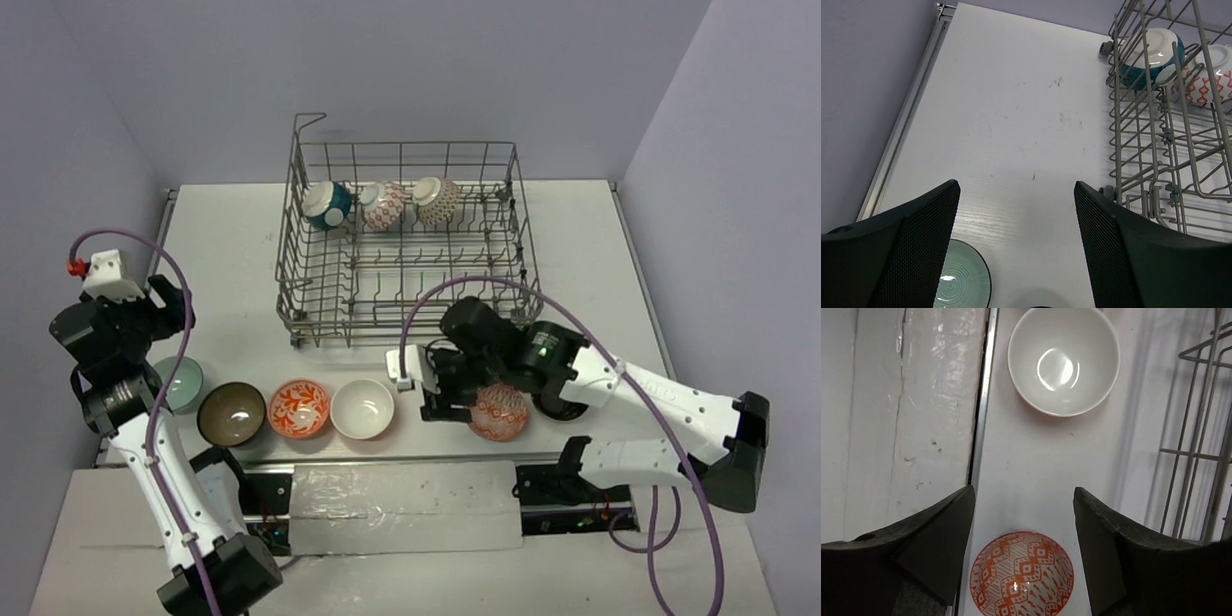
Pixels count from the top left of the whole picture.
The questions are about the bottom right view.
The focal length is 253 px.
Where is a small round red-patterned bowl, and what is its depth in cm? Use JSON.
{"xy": [1021, 574], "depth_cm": 32.5}
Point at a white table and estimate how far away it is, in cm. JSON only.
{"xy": [1033, 462], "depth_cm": 31.9}
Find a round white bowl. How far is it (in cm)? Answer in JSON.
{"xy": [1064, 359], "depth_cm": 30.6}
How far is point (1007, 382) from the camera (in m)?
0.30
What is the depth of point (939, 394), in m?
0.29
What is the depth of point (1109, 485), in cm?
33.0
